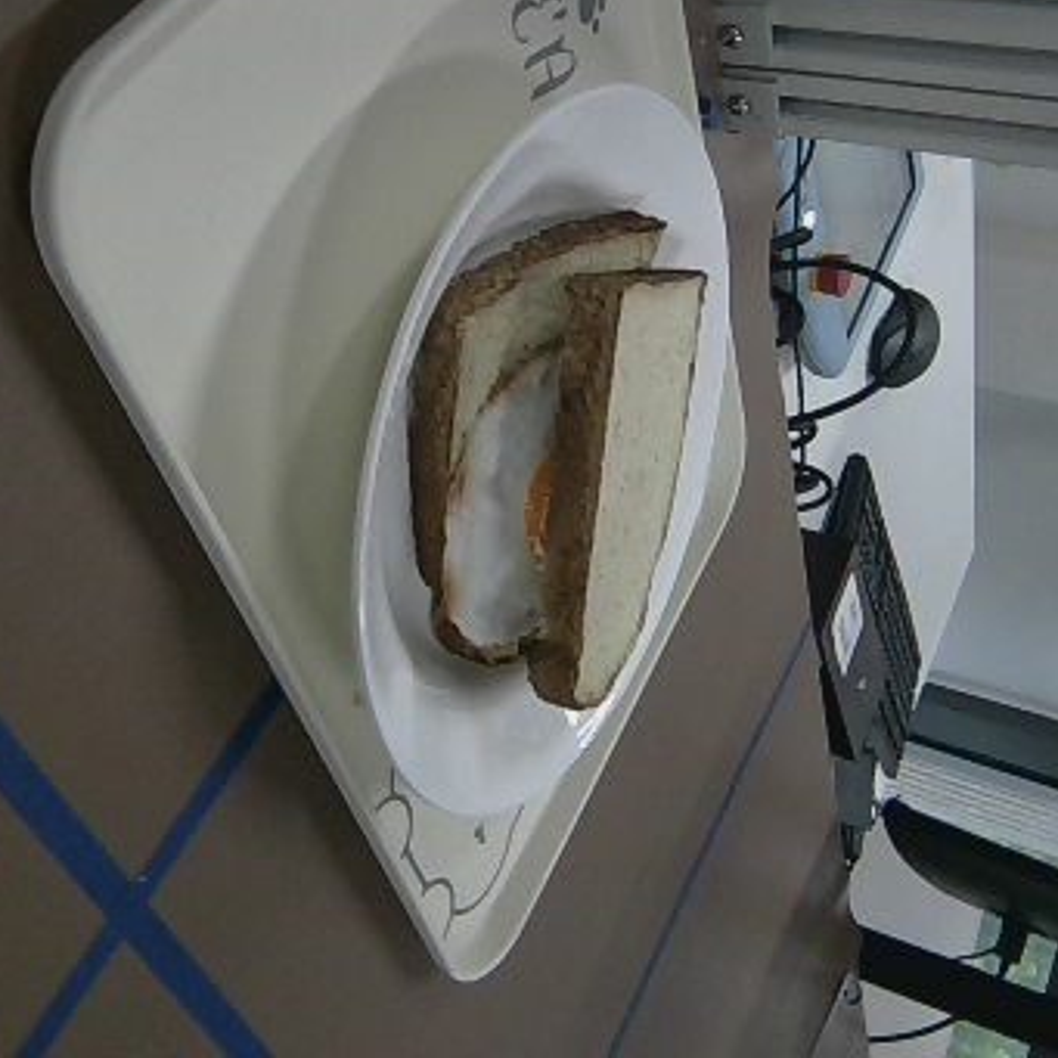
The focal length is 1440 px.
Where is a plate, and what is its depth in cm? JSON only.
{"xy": [470, 733], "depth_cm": 49.3}
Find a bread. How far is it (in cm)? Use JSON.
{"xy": [631, 330], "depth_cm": 43.8}
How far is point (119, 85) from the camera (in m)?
0.300
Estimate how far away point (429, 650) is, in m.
0.458
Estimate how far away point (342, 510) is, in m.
0.404
